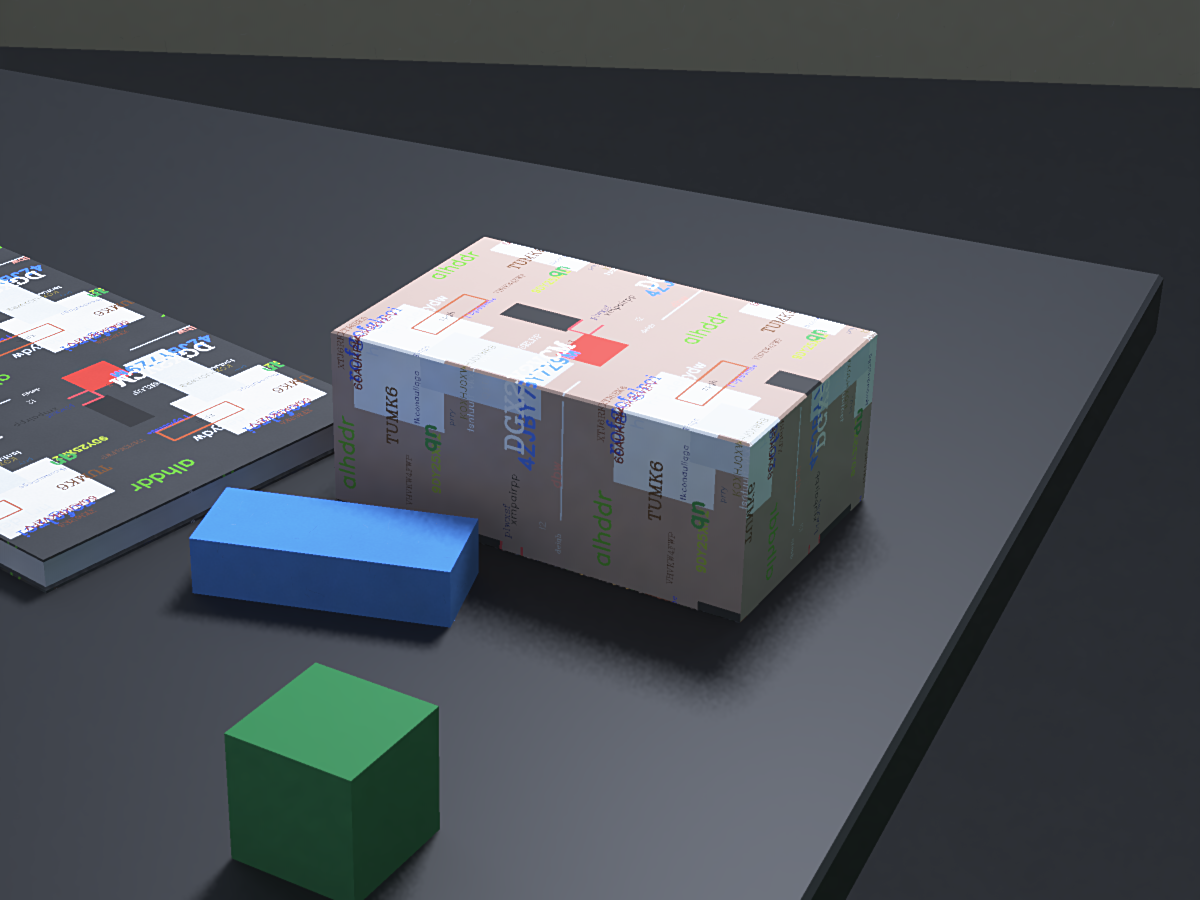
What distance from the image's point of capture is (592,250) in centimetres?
107.1

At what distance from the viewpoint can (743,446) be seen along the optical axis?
768 millimetres

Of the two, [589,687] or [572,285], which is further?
[572,285]

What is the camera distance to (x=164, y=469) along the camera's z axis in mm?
855

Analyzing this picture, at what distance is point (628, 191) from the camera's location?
1.133 metres

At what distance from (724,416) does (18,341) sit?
312 mm

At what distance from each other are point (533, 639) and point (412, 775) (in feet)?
0.397

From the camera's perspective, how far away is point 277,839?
0.668 meters

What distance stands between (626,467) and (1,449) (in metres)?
0.232

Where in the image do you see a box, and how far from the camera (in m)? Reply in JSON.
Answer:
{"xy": [606, 421], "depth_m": 0.791}

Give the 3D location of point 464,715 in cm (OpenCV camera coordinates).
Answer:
(-4.1, 8.1, 74.7)

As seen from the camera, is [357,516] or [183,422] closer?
[357,516]

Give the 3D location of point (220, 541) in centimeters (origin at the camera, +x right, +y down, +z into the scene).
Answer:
(-12.4, 3.0, 79.6)

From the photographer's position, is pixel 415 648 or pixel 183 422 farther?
pixel 183 422

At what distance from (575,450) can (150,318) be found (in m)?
0.242

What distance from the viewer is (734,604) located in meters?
0.795

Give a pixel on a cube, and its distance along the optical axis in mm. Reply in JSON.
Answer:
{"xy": [333, 782], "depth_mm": 647}

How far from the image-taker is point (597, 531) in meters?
0.811

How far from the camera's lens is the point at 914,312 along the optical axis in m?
1.020
